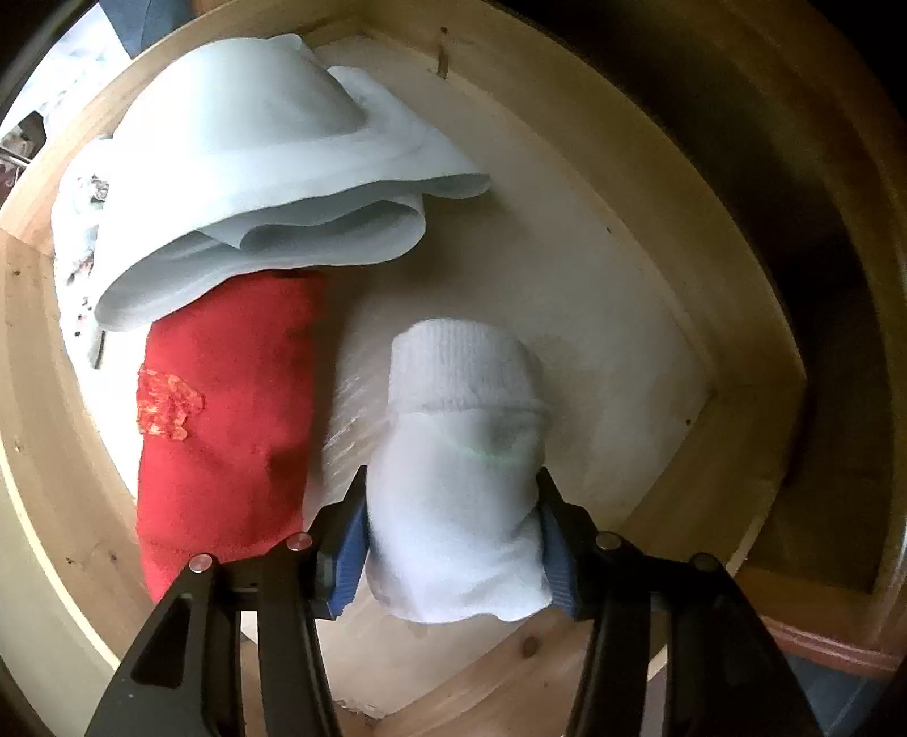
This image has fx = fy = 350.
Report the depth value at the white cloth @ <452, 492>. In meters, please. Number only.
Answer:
0.084
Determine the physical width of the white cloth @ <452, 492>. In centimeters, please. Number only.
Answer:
4.8
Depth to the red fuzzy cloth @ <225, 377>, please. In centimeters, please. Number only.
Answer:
8.8
